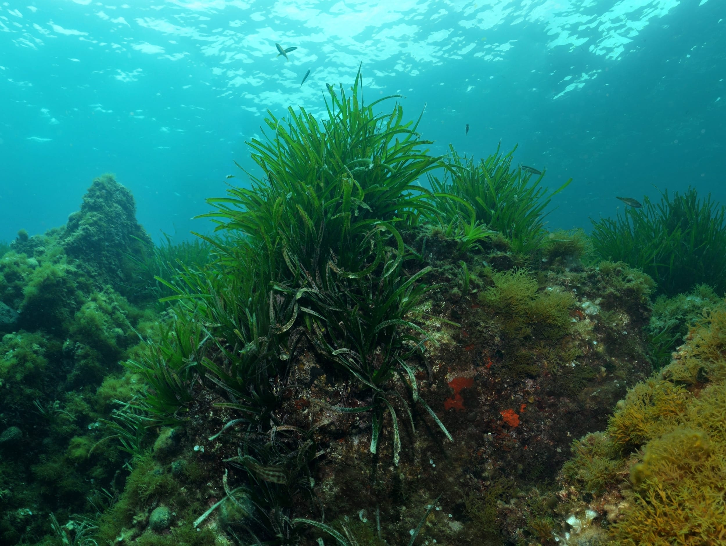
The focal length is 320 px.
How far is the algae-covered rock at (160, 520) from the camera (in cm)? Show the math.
Endpoints: (160, 506), (160, 531)
Actual size ≈ 21.1 cm
Apparent size = 531 − 506 = 25 px
Distance from the camera = focal length × actual size ÷ apparent size = 320 × 21.1 ÷ 25 = 270.1 cm
